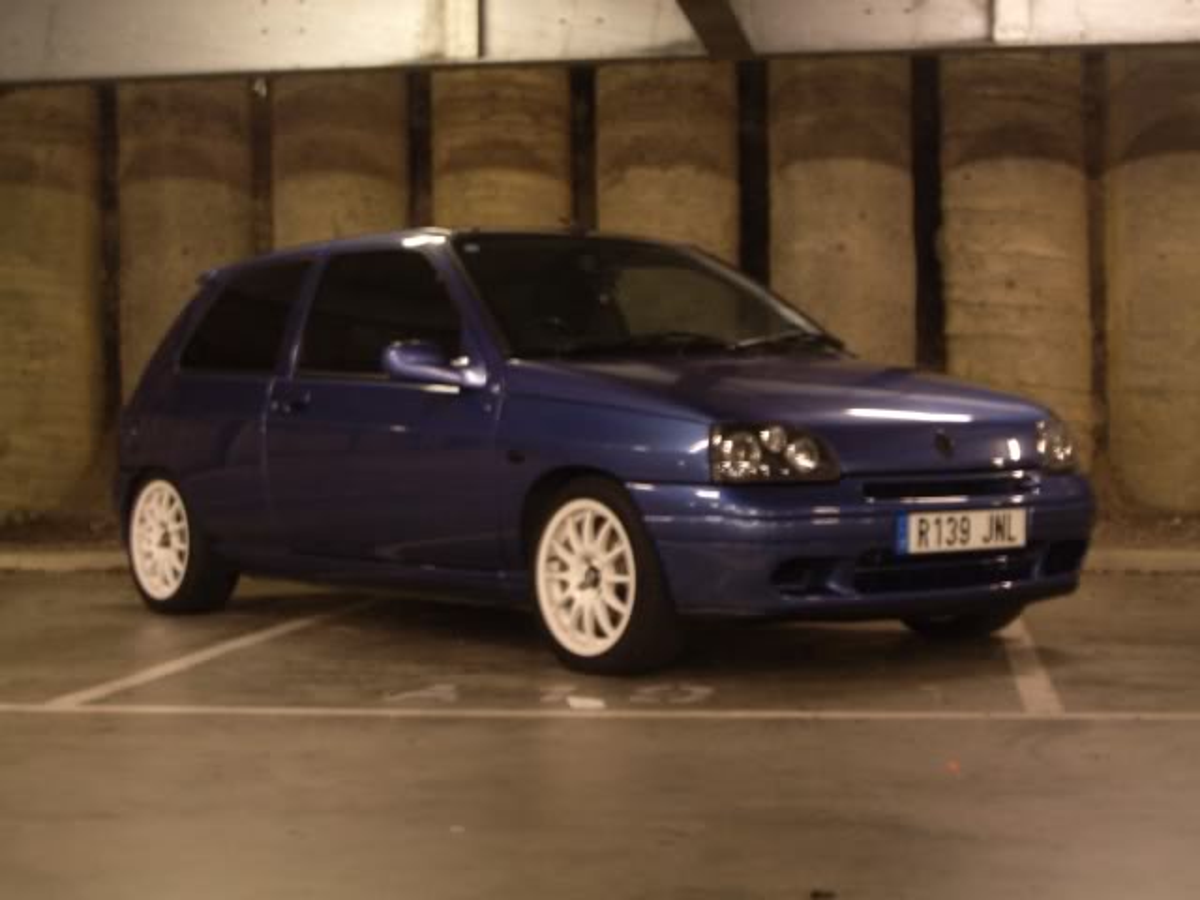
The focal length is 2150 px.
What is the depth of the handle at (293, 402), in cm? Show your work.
Endpoints: (270, 406), (310, 401)
Physical span ≈ 13.1 cm
Span in pixels = √((310 − 270)² + (406 − 401)²) = 40 px
Distance = focal length × physical span / span in pixels = 2150 × 13.1 / 40 = 704.1 cm
